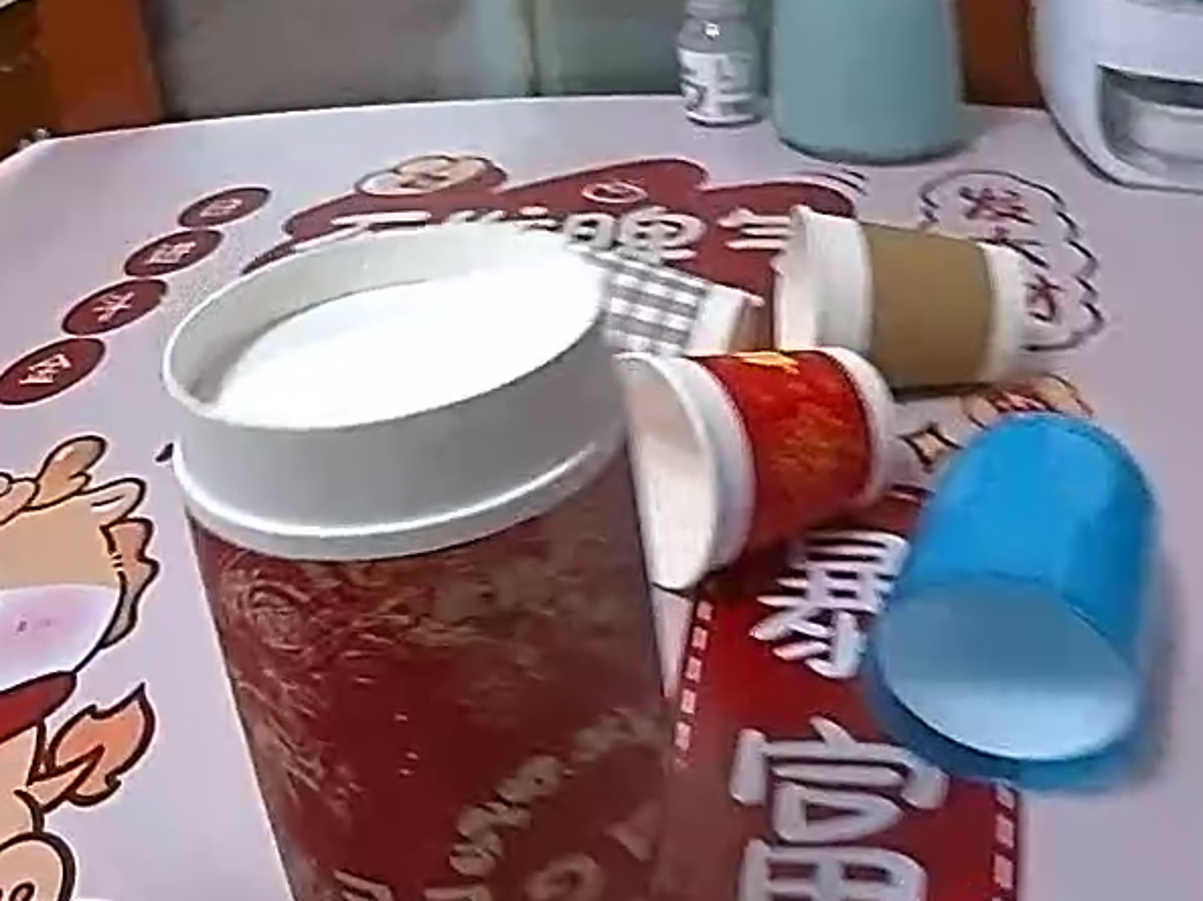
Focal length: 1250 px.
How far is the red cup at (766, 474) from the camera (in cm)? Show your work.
Physical span ≈ 5.8 cm
Opposite edges: (753, 355), (775, 544)
Apparent span = √((775 − 753)² + (544 − 355)²) = 190 px
Depth = focal length × physical span ÷ apparent span = 1250 × 5.8 ÷ 190 = 38.2 cm
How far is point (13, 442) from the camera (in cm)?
51.3
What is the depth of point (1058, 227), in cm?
59.9
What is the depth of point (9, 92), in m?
1.90
